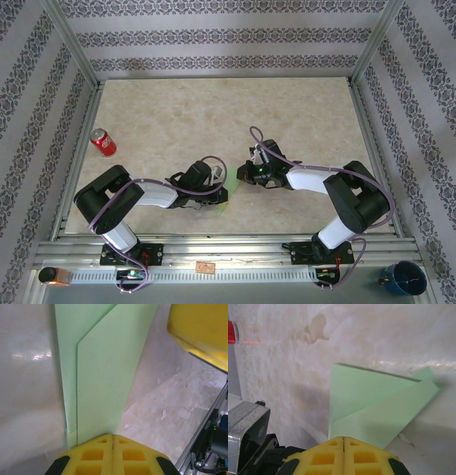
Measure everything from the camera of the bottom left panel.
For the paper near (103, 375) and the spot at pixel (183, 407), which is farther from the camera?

The spot at pixel (183, 407).

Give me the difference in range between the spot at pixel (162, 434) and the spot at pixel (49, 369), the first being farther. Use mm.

~98 mm.

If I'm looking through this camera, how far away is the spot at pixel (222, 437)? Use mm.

~304 mm.

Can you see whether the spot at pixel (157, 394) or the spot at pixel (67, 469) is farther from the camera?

The spot at pixel (157, 394).

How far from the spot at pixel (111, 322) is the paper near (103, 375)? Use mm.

~29 mm.

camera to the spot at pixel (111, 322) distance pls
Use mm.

~77 mm.

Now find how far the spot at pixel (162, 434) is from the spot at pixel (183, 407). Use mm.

~61 mm.

